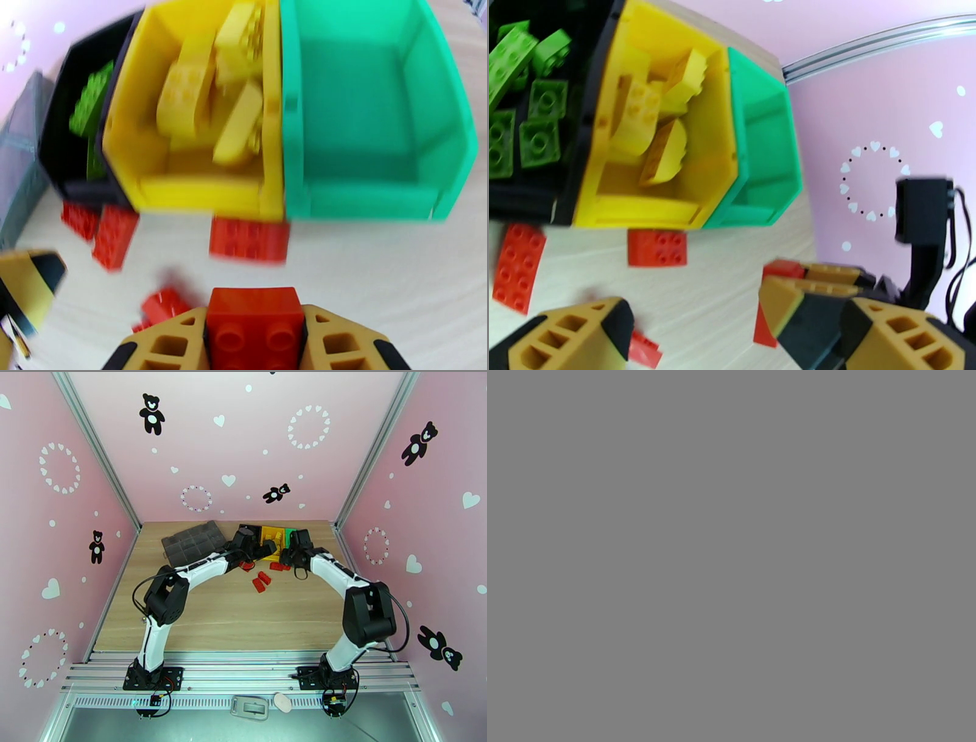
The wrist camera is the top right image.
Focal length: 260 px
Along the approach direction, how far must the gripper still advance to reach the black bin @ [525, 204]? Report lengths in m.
0.040 m
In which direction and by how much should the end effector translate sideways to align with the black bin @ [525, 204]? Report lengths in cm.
left 13.0 cm
